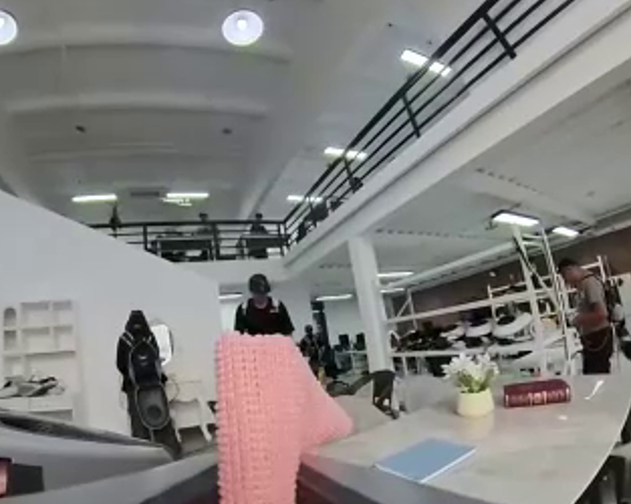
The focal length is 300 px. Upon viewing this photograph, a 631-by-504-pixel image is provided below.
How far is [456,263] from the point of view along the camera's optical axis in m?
3.031

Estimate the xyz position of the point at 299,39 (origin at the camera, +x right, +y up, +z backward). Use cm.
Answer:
(-13.7, 297.0, -391.8)

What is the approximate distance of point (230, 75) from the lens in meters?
4.450

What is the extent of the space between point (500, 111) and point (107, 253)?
4684 millimetres

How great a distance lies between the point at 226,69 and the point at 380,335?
14.823 feet

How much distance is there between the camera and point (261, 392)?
0.251 ft

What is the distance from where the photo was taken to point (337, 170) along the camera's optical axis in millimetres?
4972

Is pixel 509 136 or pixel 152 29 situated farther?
pixel 152 29

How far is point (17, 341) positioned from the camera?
2483mm

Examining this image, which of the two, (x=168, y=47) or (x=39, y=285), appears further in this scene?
(x=168, y=47)

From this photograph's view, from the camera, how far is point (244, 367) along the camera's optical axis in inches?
3.07

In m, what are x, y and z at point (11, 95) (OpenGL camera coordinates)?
(-4.802, 2.862, -3.349)

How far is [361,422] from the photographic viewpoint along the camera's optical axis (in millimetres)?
1180

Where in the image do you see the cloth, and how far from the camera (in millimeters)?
(261, 482), 64 millimeters

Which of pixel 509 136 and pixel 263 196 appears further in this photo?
pixel 263 196

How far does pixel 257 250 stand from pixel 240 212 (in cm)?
127.3

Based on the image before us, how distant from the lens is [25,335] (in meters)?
2.569

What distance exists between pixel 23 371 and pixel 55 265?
1438mm

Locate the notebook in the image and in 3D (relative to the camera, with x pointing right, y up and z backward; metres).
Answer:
[430,458], at (0.297, -0.485, -0.626)
